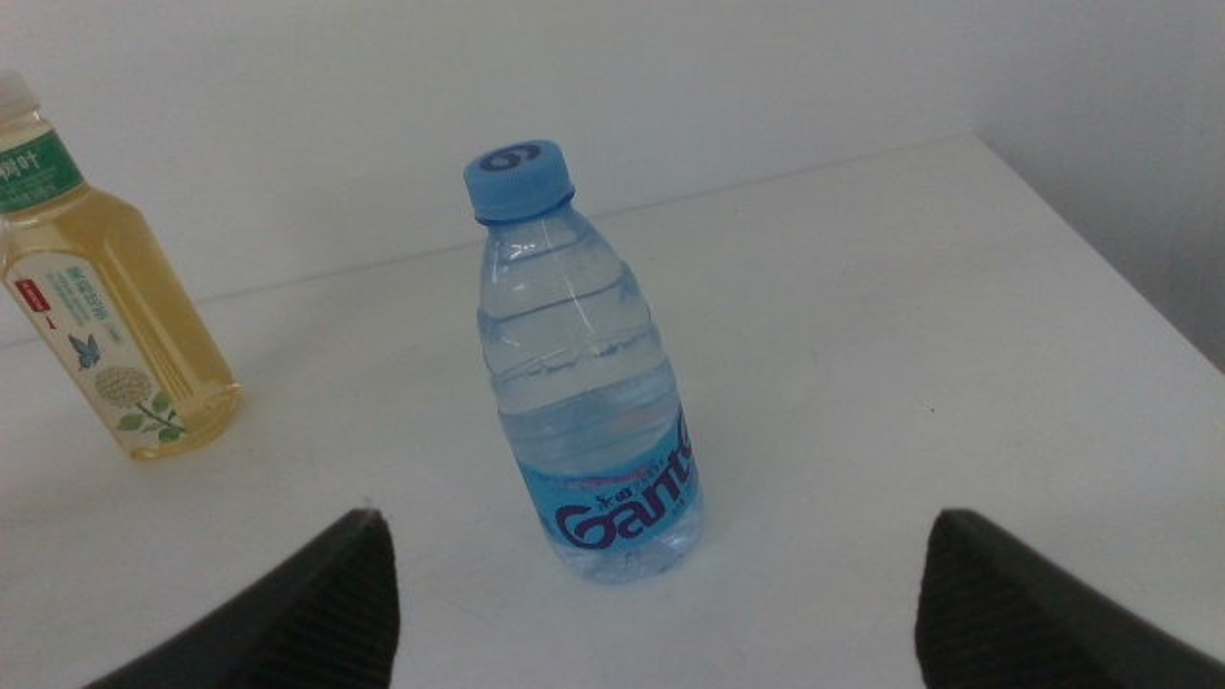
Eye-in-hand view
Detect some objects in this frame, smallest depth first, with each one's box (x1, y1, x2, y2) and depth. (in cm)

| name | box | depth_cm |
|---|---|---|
| blue water bottle | [465, 140, 702, 584] | 28.4 |
| yellow tea bottle | [0, 71, 241, 457] | 42.6 |

